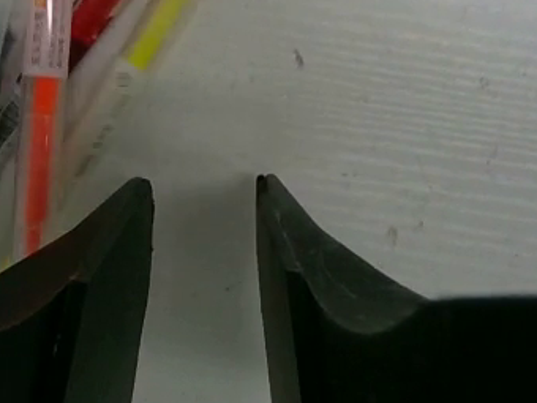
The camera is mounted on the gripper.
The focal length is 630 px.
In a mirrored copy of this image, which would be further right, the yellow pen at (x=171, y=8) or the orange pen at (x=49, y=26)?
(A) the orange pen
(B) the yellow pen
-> A
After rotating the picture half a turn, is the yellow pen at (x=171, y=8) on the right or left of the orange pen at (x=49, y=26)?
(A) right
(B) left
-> B
